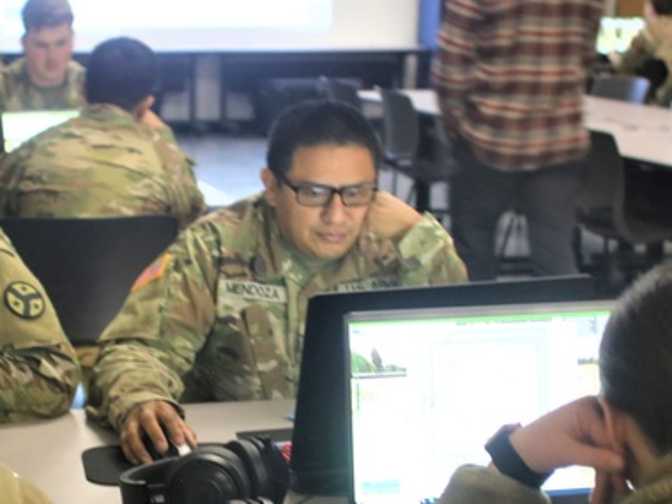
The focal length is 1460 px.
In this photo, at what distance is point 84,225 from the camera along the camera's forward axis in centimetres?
358

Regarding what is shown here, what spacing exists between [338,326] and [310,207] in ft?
2.13

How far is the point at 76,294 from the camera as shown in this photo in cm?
366

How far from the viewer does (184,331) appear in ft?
8.45

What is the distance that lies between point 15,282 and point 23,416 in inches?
10.6

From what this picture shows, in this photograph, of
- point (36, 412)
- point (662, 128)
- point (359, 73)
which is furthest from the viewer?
point (359, 73)

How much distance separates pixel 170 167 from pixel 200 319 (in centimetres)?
186

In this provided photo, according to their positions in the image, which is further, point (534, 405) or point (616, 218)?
point (616, 218)

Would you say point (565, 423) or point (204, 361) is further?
point (204, 361)

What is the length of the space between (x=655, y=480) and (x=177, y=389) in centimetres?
129

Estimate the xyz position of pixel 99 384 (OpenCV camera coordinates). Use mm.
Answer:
(-392, 220, 2400)

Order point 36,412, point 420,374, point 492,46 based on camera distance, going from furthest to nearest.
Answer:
point 492,46
point 36,412
point 420,374

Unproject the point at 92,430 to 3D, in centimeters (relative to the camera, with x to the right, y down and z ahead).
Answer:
(-41, 30, 243)

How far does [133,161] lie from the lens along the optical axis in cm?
414

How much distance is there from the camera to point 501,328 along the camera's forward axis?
1.92 metres

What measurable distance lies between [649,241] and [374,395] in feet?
14.8

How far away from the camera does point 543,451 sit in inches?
58.7

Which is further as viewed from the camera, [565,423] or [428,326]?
[428,326]

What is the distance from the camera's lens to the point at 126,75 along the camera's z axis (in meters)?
4.32

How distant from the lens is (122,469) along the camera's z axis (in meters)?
2.18

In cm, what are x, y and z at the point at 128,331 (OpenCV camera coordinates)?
(-36, 14, 253)

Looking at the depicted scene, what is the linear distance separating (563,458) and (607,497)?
0.06 meters

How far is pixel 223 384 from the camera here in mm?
2713
